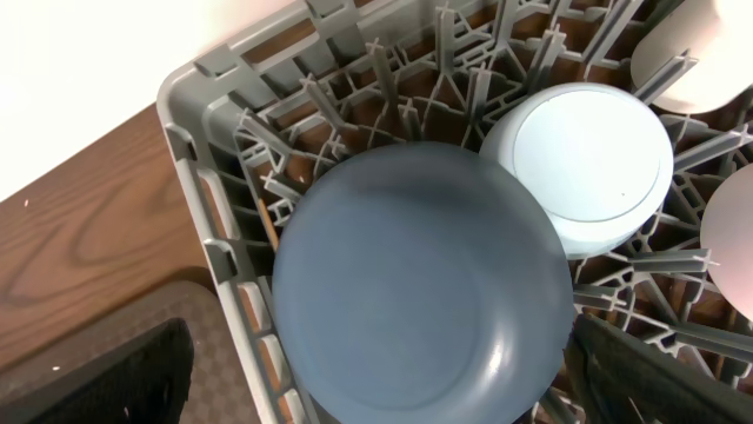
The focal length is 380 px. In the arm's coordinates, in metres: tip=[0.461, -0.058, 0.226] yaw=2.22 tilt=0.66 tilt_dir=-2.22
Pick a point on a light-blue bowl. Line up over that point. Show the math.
Light-blue bowl: at (424, 283)
Where the gripper would land: (416, 316)
Gap right in the picture: about 0.005 m
Gap up in the picture: about 0.018 m
Picture right, in the arm's axes = (cos(yaw), sin(yaw)) = (cos(2.22), sin(2.22)) = (-0.605, 0.797)
Picture up, in the arm's axes = (-sin(yaw), cos(yaw)) = (-0.797, -0.605)
Move = gap right * picture right + gap up * picture up = 0.005 * (-0.605, 0.797) + 0.018 * (-0.797, -0.605) = (-0.017, -0.007) m
Target = tip + move = (0.461, -0.058) + (-0.017, -0.007) = (0.444, -0.065) m
Length of the move = sqrt((-0.017)^2 + (-0.007)^2) = 0.018 m
Lined up already (within 0.02 m)? 0.018 < 0.02, so yes
